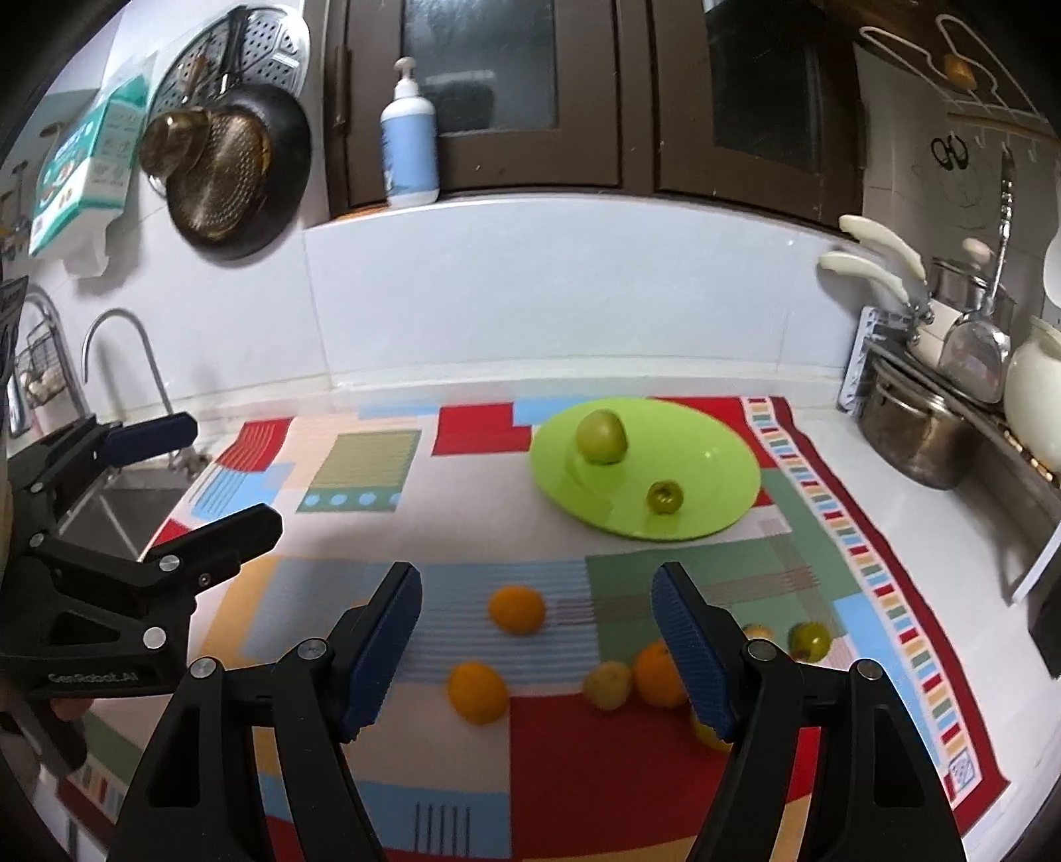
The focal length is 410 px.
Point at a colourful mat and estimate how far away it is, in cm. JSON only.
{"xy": [596, 783], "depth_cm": 16.2}
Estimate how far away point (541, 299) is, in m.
0.432
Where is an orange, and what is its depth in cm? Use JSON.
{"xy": [475, 692], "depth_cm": 18.8}
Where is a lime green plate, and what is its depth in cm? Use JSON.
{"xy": [715, 464], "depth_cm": 37.5}
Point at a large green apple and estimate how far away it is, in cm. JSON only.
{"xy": [600, 435], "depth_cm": 37.0}
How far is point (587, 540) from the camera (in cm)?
31.5
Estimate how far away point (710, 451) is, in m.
0.392
